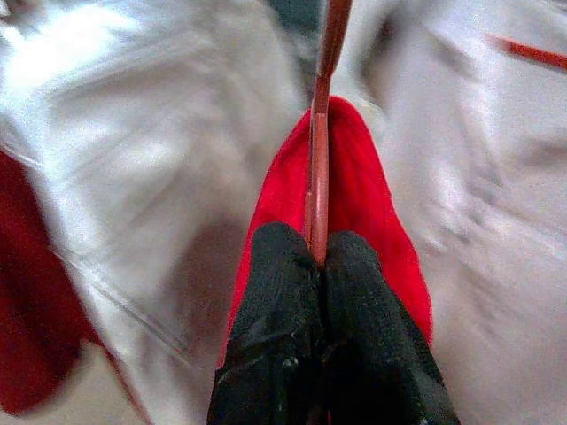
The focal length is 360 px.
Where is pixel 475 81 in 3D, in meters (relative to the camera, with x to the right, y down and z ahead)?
(0.151, -0.100, 0.281)

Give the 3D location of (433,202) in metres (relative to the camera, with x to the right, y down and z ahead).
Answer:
(0.149, -0.006, 0.355)

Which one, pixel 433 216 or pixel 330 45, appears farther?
pixel 433 216

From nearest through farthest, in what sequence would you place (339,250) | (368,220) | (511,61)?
(339,250) < (368,220) < (511,61)

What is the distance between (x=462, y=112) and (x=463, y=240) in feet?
0.390

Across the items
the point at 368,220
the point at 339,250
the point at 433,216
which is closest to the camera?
the point at 339,250

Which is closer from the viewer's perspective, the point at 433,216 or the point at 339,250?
the point at 339,250

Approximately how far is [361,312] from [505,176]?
0.276 meters

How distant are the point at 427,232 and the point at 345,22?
31.5cm

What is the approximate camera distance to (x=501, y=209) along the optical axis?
11.62 inches

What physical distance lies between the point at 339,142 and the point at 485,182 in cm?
21.4

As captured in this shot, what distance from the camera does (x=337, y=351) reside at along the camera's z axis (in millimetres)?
62

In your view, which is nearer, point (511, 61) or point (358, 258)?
point (358, 258)

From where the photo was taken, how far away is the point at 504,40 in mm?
255

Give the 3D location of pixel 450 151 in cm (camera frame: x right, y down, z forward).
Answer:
(14.9, -5.0, 31.9)

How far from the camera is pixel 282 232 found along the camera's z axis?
0.281 ft

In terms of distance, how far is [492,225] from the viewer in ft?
1.007

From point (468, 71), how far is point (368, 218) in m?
0.212

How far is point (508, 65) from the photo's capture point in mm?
257

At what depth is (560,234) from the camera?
0.262 metres

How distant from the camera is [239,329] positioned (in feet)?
0.202

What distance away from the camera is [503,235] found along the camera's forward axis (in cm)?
30.0

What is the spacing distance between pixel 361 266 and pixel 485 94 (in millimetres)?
266
